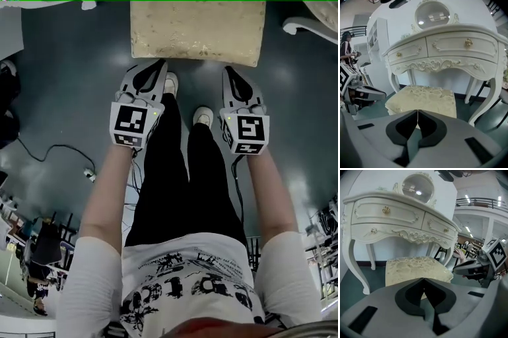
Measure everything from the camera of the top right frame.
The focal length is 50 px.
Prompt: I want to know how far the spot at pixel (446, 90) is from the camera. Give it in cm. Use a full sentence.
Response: The range from the camera to the spot at pixel (446, 90) is 27.3 cm.

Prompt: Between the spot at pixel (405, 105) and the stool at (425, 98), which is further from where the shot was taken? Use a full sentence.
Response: Ranking the stool at (425, 98) and the spot at pixel (405, 105) by depth, the farther comes out as the stool at (425, 98).

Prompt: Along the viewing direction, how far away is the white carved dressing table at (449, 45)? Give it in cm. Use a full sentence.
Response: From the viewpoint of this photo, the white carved dressing table at (449, 45) is 18.9 cm away.

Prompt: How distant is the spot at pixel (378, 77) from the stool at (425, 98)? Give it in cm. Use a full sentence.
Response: The straight-line distance between the stool at (425, 98) and the spot at pixel (378, 77) is 104.6 cm.

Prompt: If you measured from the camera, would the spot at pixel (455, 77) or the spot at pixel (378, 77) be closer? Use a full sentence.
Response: Comparing the spot at pixel (455, 77) with the spot at pixel (378, 77), the nearer to the camera is the spot at pixel (455, 77).

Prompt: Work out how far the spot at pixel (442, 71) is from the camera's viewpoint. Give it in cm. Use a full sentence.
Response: Seen from the camera, the spot at pixel (442, 71) lies at a depth of 66.5 cm.

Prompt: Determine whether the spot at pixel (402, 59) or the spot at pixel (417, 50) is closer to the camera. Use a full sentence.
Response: Of the two, the spot at pixel (402, 59) and the spot at pixel (417, 50), the one nearest the camera is the spot at pixel (417, 50).

